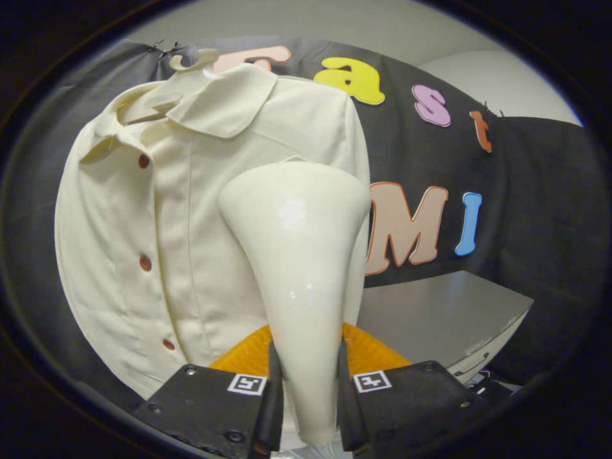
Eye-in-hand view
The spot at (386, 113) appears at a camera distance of 20.3 inches.
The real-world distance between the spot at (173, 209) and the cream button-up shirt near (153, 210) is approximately 0.8 inches.
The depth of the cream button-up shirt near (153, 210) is 5.5 inches.
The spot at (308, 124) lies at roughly 6.4 inches from the camera.
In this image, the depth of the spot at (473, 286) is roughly 16.5 inches.
